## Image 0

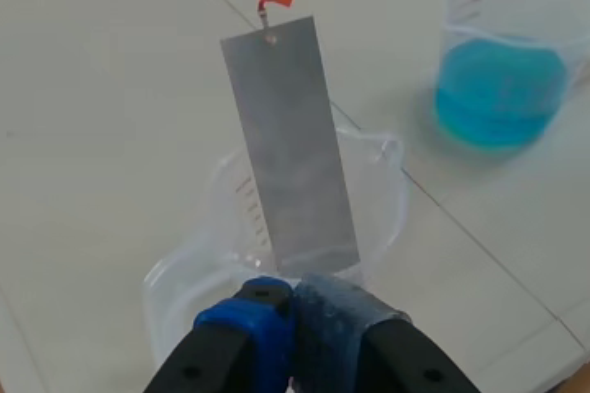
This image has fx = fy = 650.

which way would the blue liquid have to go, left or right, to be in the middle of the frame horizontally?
left

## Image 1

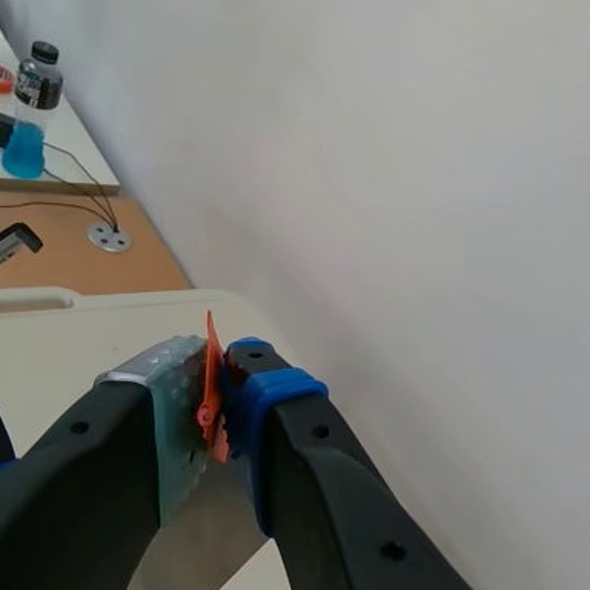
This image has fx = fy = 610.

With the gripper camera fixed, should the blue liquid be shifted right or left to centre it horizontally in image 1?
right

